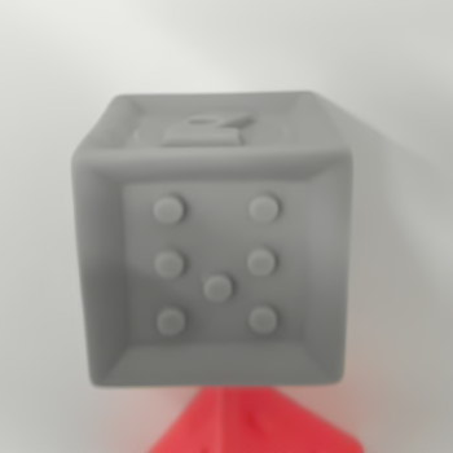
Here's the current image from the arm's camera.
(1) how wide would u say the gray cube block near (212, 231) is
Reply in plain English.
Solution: In reality, the gray cube block near (212, 231) is 5.5 cm wide.
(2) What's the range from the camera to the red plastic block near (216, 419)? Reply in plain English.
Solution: The range from the camera to the red plastic block near (216, 419) is 18.1 cm.
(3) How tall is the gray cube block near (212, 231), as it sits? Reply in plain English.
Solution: As it sits, the gray cube block near (212, 231) is 5.4 cm tall.
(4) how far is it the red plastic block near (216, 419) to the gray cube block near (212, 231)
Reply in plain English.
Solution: The direct distance between the red plastic block near (216, 419) and the gray cube block near (212, 231) works out to 7.4 cm.
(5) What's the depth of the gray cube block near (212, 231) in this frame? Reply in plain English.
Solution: The camera is separated from the gray cube block near (212, 231) by 13.4 cm.
